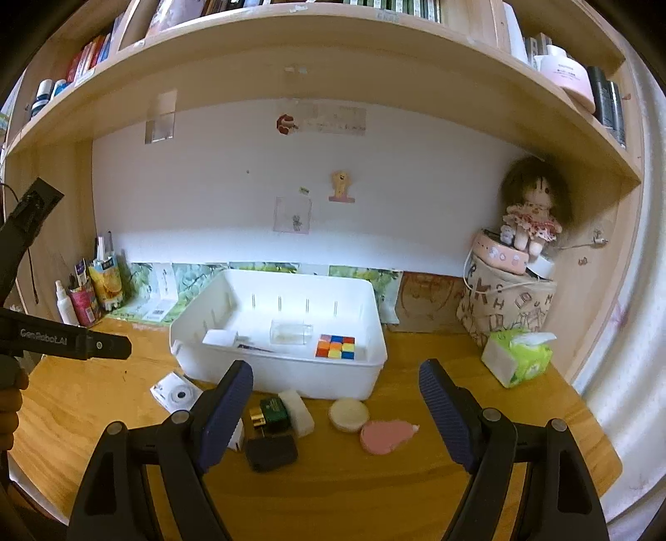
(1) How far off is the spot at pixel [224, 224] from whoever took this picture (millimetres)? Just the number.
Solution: 469
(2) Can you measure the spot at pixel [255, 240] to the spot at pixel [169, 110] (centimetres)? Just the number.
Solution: 35.6
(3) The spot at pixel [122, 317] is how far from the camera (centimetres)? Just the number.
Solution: 44.0
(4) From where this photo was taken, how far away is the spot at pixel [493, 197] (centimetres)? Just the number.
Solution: 46.0
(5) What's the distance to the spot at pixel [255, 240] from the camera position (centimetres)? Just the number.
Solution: 48.8
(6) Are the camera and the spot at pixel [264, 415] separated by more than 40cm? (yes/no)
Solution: No.
